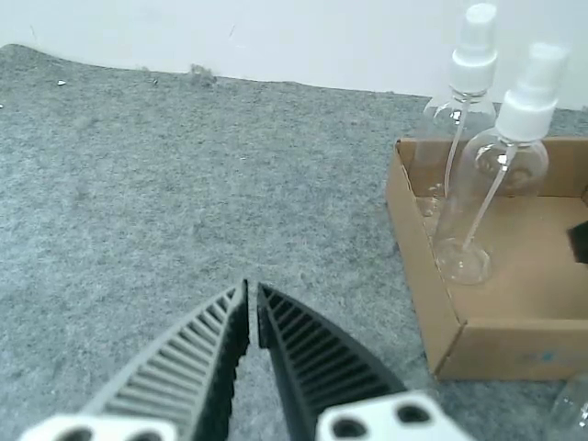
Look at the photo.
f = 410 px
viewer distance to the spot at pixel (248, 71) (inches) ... 22.1
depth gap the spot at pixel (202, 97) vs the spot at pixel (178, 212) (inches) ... 5.0
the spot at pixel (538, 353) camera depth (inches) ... 9.5
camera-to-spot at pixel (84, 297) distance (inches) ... 12.4
